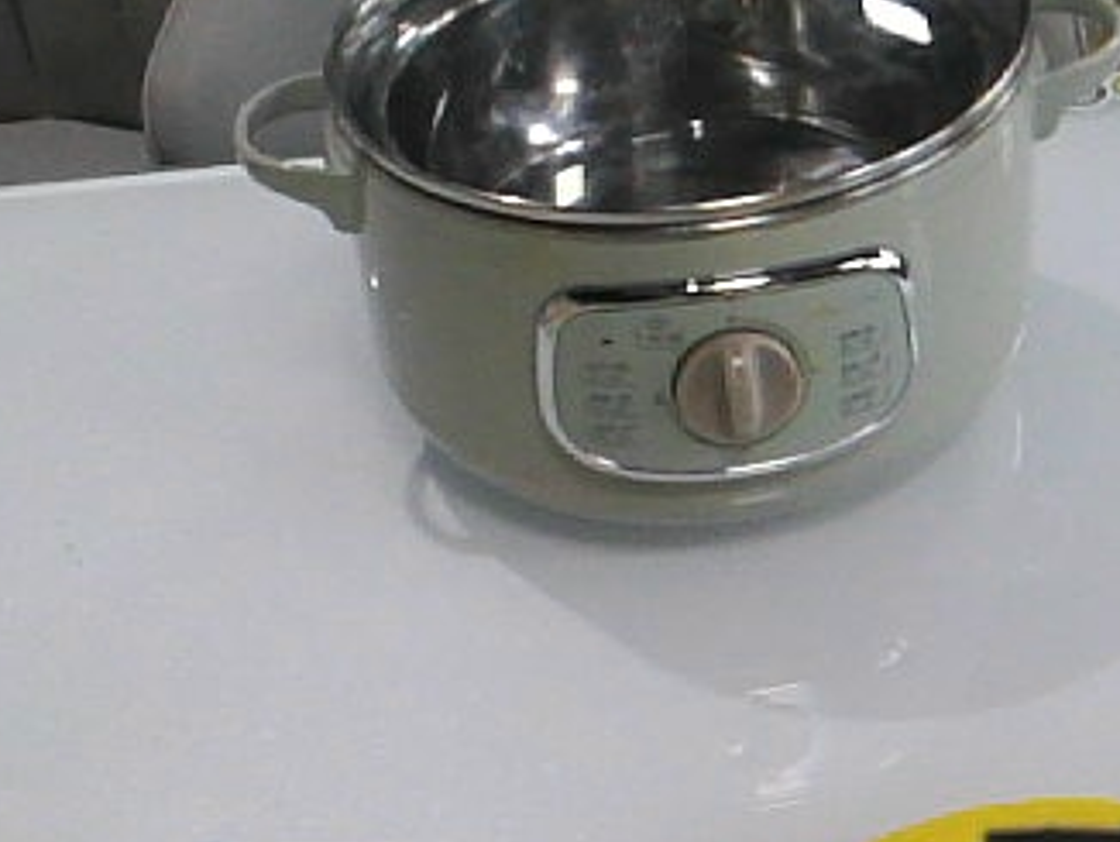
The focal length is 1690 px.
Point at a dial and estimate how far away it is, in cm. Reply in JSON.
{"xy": [740, 379], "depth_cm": 51.6}
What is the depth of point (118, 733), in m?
0.553
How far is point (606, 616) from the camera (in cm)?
57.5
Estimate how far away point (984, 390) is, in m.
0.589
